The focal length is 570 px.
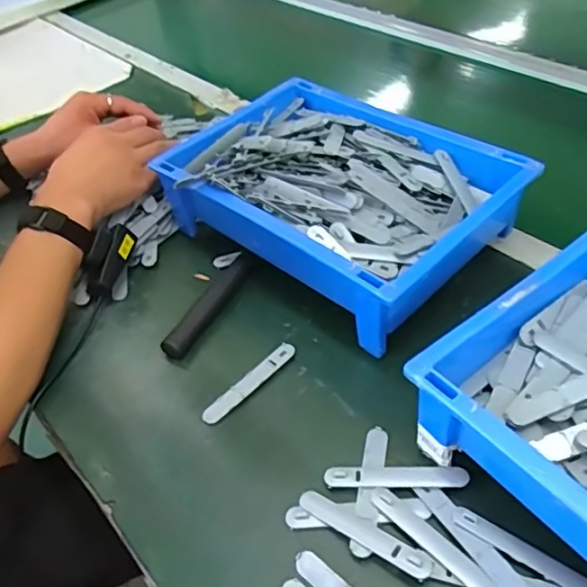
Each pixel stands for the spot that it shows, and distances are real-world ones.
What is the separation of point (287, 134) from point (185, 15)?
62.66 inches

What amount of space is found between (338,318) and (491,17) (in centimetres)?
138.5

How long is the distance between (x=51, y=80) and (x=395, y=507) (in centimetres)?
89.7

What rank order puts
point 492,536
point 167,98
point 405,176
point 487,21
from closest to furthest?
1. point 492,536
2. point 405,176
3. point 167,98
4. point 487,21

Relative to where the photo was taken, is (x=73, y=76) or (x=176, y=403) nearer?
(x=176, y=403)

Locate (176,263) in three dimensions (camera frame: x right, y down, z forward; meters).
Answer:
(-0.121, -0.031, 0.594)

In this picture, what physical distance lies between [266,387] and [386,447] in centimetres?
10.8

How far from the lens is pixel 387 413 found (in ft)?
1.44

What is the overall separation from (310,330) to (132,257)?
0.20 metres

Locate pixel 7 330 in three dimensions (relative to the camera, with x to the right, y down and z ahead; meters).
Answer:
(-0.228, 0.030, 0.458)

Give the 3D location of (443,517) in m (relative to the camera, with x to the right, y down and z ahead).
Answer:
(0.096, 0.144, 0.369)

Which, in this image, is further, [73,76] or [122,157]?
[73,76]

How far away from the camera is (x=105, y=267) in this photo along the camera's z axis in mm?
531

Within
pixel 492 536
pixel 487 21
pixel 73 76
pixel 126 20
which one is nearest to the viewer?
pixel 492 536

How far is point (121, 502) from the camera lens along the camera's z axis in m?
0.41

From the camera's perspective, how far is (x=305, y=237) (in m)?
0.47

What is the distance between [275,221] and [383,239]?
9.2 centimetres

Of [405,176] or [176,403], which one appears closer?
[176,403]

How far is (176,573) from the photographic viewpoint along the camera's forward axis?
1.211 feet

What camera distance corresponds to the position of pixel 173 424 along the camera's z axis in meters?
0.45

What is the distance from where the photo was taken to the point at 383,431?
0.42 metres

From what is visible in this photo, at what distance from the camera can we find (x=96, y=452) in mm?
437

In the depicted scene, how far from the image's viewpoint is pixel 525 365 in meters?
0.39
